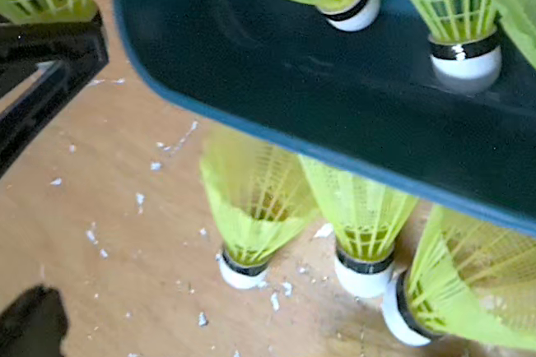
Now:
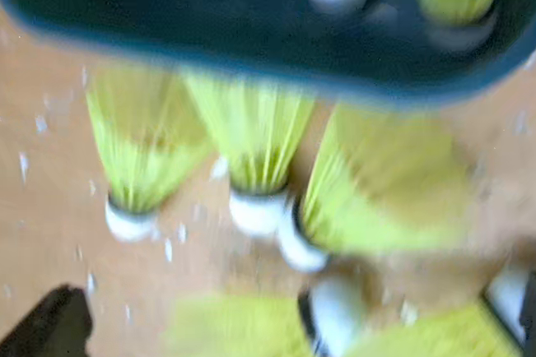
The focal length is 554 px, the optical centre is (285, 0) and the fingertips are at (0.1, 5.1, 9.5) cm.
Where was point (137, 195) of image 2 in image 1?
[248, 255]
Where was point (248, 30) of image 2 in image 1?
[362, 101]
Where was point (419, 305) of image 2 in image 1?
out of view
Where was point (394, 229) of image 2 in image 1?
[503, 321]
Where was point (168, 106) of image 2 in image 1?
[276, 167]
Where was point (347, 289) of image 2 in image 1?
out of view
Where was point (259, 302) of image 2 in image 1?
out of view
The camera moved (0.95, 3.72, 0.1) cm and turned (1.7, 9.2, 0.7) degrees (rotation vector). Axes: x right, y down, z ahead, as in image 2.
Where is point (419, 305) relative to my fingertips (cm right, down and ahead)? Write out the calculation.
In image 1: out of view, so can't triangulate
Depth ≈ 22.7 cm
Right of the camera ≈ 5.5 cm
Down from the camera ≈ 11.7 cm
From the fingertips = (right, down, depth) − fingertips = (5.5, 11.7, 22.7) − (0.1, 5.1, 9.5) = (5.4, 6.6, 13.2) cm
Is that point where the fingertips would close? no
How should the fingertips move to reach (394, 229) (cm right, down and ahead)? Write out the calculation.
In image 1: (503, 321)
Lens distortion: small
Without the rotation = (503, 321) rotated by (-1.7, -9.2, -0.7) degrees = (412, 325)
Shift in y = 325 − 229 = 96 px
Pixels from centre = 325 − 0 = 325 px
Depth = (focal length × move down − pixels from centre × move ahead) / shift = (554 × 3.72 − 325 × 0.1) / 96 = (2060.88 − 32.5) / 96 = 2028.38 / 96 = 21.1 cm
Right of the camera ≈ 4.2 cm
Down from the camera ≈ 8.1 cm
From the fingertips = (right, down, depth) − fingertips = (4.2, 8.1, 21.1) − (0.1, 5.1, 9.5) = (4.1, 3.0, 11.6) cm
Is that point where the fingertips would close? no
